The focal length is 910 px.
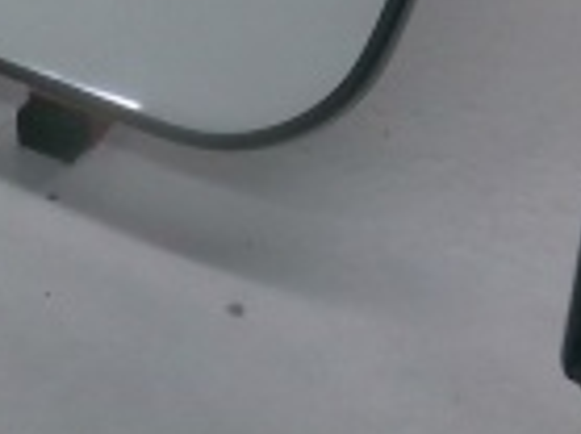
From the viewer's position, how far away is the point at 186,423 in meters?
0.155

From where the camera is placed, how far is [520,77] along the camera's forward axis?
23.4 cm

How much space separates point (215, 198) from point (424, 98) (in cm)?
6.1

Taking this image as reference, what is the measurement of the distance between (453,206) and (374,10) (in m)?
0.055

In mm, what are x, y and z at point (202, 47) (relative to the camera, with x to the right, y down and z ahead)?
(-16, -31, 166)

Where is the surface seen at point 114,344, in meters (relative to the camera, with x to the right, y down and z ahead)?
(-0.032, 0.023, 0.163)

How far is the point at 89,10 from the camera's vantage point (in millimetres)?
170

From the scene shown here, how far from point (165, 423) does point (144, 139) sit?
0.236 ft

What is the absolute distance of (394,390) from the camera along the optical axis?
16.6 cm

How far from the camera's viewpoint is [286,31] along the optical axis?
0.163 m

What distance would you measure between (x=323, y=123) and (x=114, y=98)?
0.039 meters

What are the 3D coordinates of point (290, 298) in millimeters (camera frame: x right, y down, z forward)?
(-1, 15, 177)

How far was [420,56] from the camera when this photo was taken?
0.236 metres

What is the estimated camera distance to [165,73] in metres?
0.167

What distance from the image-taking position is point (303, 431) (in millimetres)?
157

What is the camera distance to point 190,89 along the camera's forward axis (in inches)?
6.56
